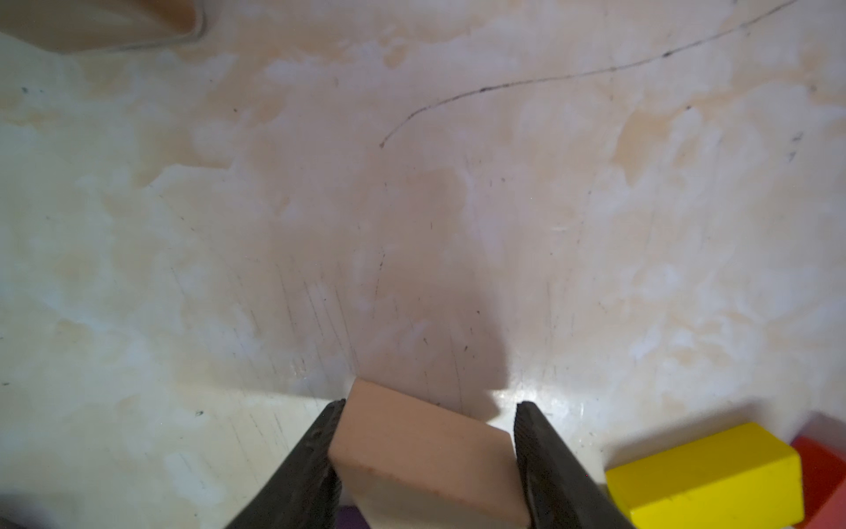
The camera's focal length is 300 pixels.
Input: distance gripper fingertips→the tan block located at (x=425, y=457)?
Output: 1.9 cm
